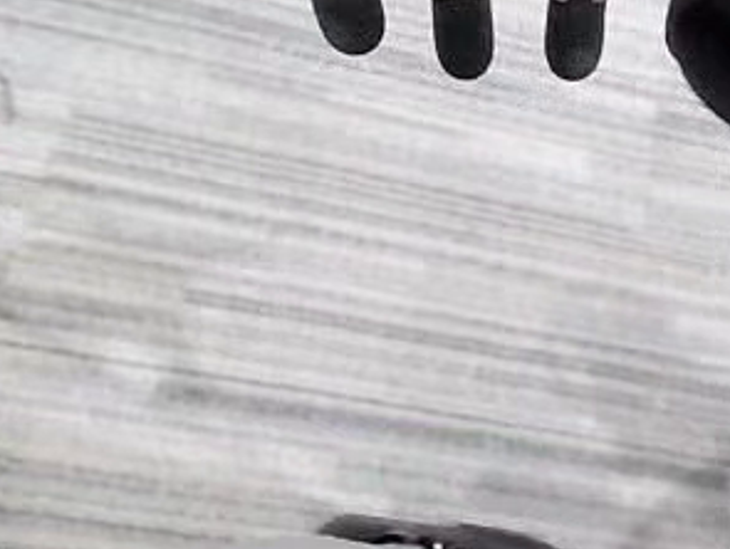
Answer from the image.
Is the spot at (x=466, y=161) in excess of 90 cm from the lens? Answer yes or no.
No
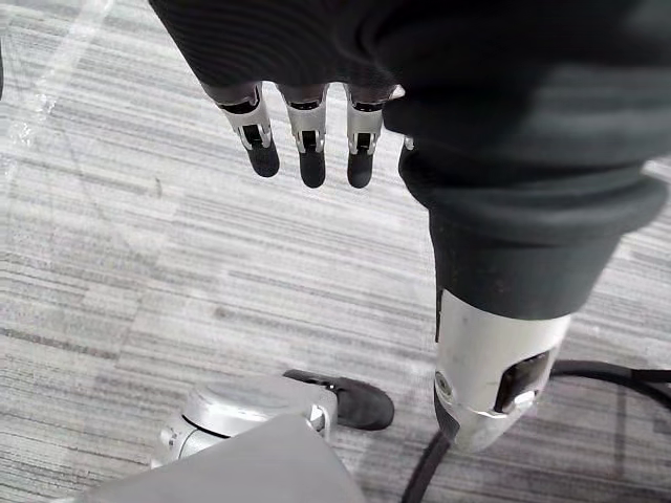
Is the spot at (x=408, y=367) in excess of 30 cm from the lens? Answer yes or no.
Yes
